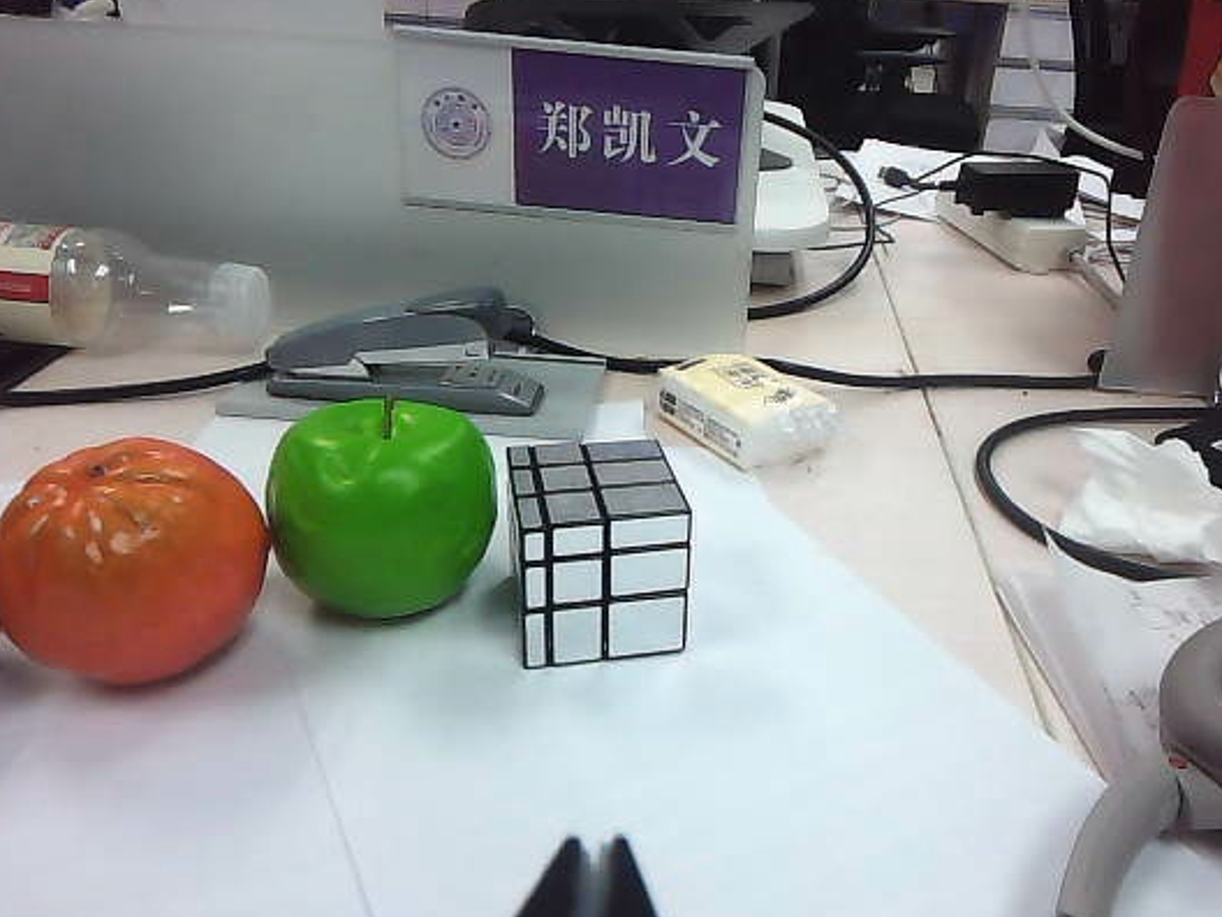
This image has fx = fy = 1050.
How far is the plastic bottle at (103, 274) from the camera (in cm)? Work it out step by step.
Real size: about 6.2 cm
Opposite edges: (98, 345), (107, 230)
Apparent size = sqrt((107 - 98)^2 + (345 - 230)^2) = 115 px
Distance = focal length * real size / apparent size = 1050 * 6.2 / 115 = 56.6 cm
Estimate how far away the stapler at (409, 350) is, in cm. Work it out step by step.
Real size: about 11.2 cm
Opposite edges: (267, 350), (491, 350)
Apparent size = 491 - 267 = 224 px
Distance = focal length * real size / apparent size = 1050 * 11.2 / 224 = 52.5 cm
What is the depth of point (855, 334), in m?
0.671
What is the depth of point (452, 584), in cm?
37.6
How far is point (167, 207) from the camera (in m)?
0.587
